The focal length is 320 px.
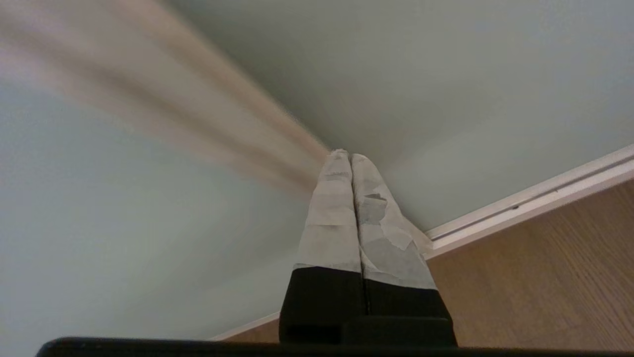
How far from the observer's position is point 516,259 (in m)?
0.764

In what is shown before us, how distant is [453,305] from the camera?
777mm

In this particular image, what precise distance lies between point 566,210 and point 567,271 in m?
0.142

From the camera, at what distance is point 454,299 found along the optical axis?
780 millimetres

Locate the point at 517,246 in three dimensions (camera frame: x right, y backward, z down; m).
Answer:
(0.483, -0.771, 0.164)

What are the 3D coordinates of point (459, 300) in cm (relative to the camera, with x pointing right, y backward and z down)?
(34.3, -77.7, 29.9)

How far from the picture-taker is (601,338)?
665 mm

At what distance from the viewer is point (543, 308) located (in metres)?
0.717

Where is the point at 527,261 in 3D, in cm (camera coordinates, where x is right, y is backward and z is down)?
(49.6, -75.5, 19.7)

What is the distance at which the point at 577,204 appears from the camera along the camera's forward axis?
0.757 m

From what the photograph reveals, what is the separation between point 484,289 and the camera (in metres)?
0.767

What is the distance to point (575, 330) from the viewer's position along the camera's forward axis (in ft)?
2.242

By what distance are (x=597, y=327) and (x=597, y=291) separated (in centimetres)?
7.4

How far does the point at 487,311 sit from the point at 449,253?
0.154 metres

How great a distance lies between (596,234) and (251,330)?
0.906 metres

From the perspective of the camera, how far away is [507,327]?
2.389ft
